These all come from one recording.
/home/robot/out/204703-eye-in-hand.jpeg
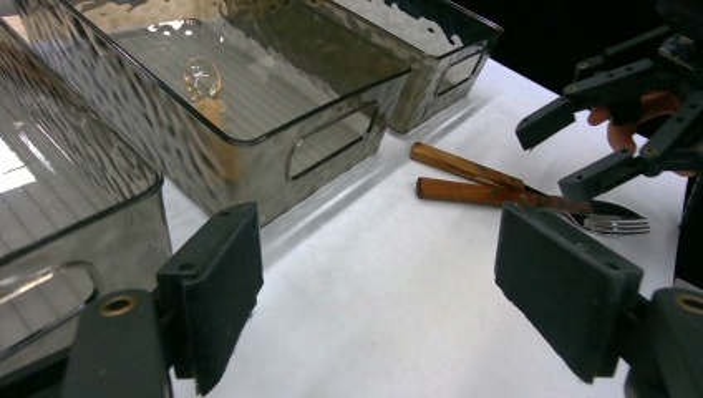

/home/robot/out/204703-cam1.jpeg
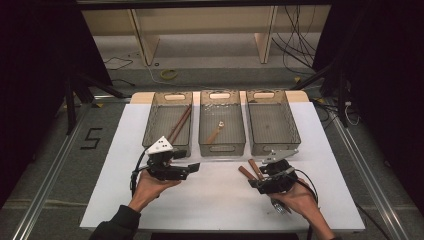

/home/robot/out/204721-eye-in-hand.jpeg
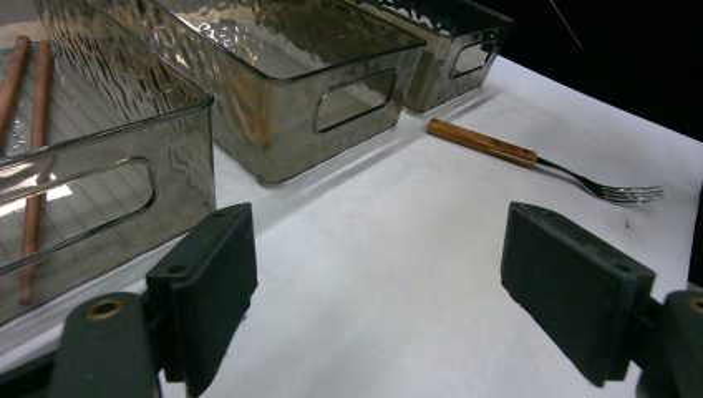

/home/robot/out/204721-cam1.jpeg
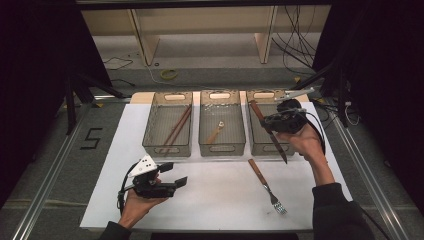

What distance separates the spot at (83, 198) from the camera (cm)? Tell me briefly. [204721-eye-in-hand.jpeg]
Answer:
The depth is 19.8 centimetres.
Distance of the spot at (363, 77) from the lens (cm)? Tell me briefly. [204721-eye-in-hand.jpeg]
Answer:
The camera is 23.9 centimetres from the spot at (363, 77).
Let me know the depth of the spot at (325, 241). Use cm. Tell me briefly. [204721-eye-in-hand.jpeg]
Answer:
It's 21.5 centimetres away.
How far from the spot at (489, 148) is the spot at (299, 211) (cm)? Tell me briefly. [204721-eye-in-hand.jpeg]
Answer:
Around 18.7 centimetres.
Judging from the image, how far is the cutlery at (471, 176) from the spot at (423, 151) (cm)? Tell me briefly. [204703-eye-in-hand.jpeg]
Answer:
My estimate is 4.5 centimetres.
